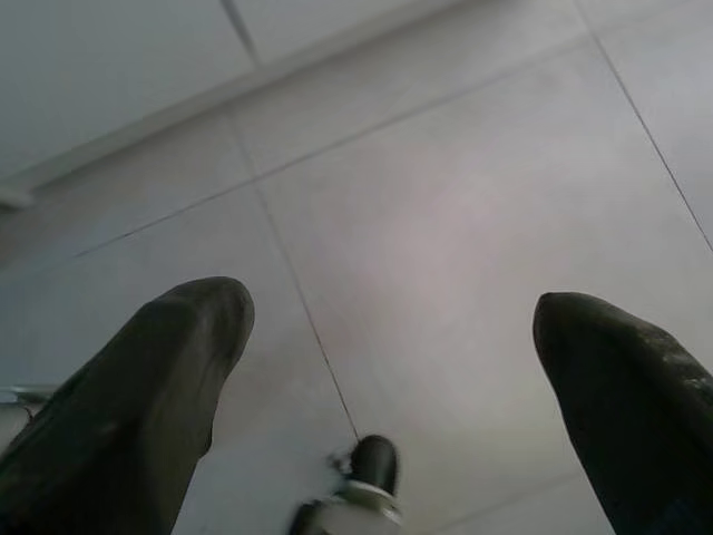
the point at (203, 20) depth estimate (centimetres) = 54.0
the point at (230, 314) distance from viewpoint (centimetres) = 9.1
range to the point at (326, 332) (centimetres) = 64.3
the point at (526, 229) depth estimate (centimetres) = 63.8
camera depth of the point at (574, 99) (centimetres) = 65.1
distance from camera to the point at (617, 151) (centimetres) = 64.1
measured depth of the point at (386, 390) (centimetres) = 63.2
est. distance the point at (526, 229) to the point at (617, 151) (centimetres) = 17.3
